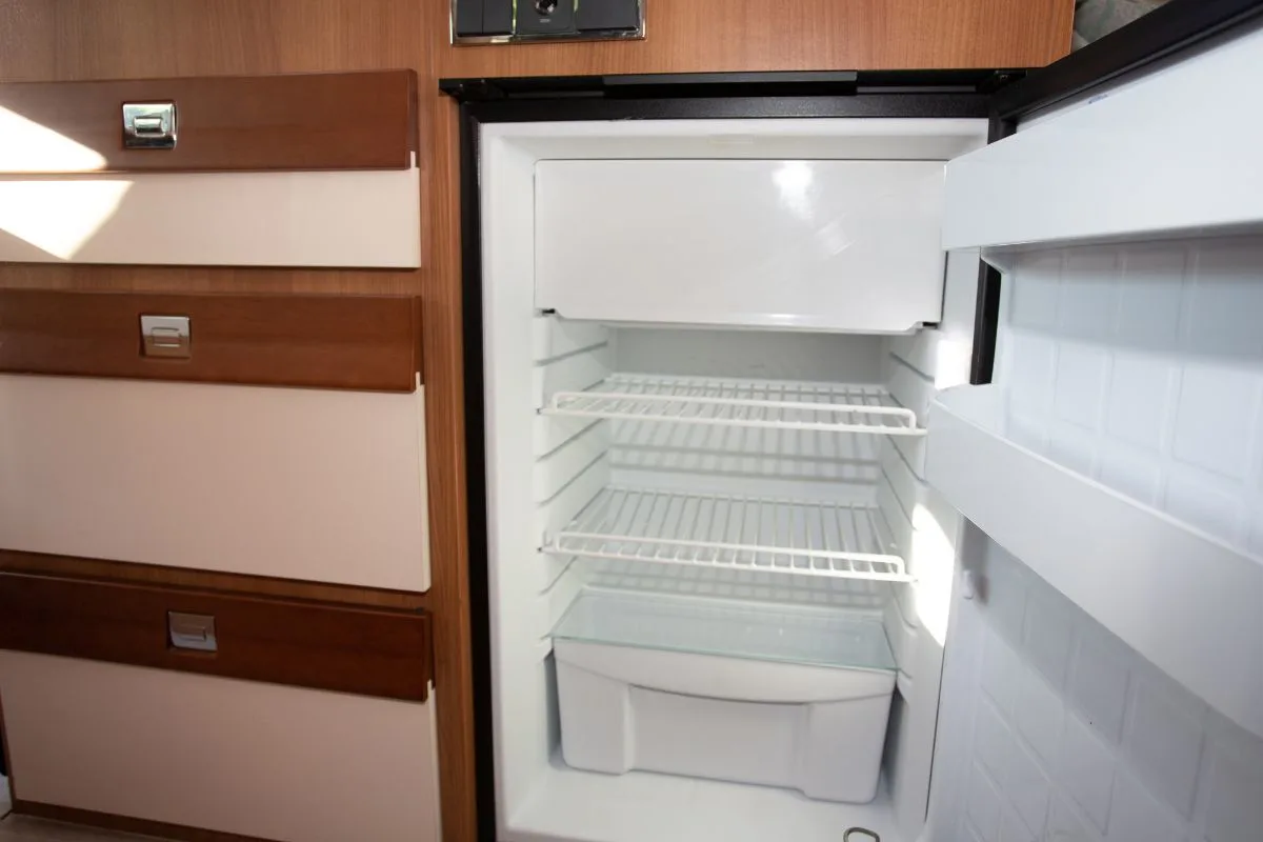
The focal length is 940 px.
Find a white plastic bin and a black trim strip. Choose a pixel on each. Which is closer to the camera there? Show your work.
White plastic bin: at (725, 690), depth ≈ 96.2 cm
Black trim strip: at (721, 84), depth ≈ 77.3 cm
Comparison: 77.3 < 96.2
Answer: black trim strip
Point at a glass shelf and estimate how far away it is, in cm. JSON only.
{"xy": [726, 628], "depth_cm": 103.3}
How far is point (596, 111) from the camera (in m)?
0.800
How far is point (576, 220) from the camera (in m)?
0.895
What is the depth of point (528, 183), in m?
0.886
